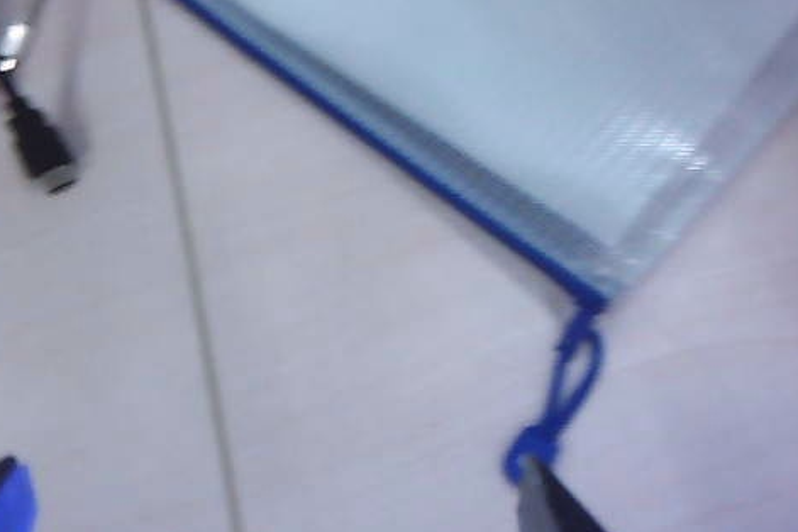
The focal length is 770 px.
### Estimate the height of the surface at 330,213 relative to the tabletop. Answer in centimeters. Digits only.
0.0

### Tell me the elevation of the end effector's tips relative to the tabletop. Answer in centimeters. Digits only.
19.3

